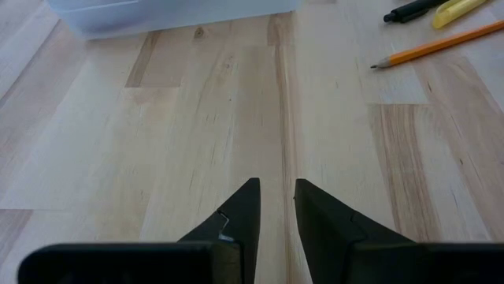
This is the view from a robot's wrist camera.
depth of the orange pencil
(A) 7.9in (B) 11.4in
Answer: (A)
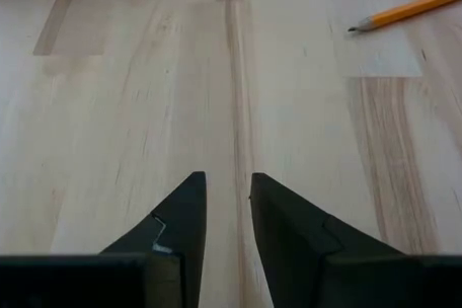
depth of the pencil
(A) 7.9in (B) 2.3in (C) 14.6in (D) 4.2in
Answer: (A)
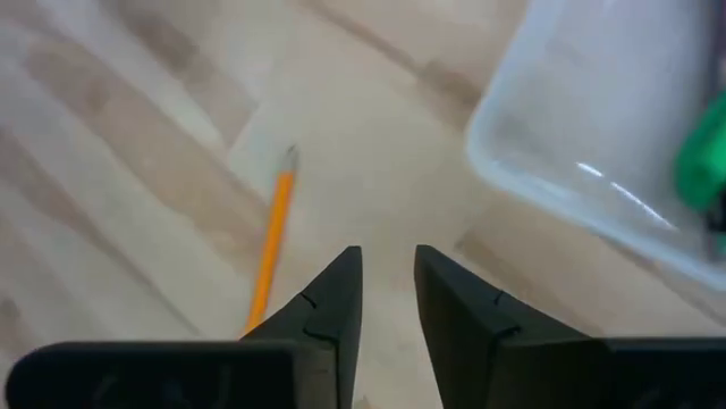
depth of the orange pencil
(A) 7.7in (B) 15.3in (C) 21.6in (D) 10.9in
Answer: (A)
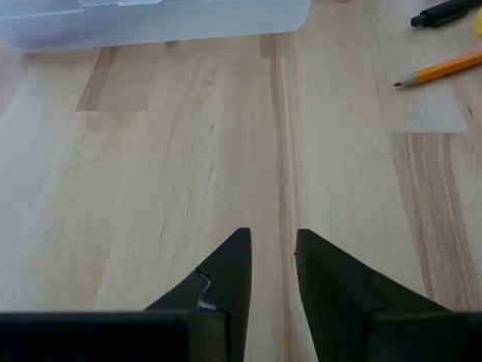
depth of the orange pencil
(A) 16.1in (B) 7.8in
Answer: (B)
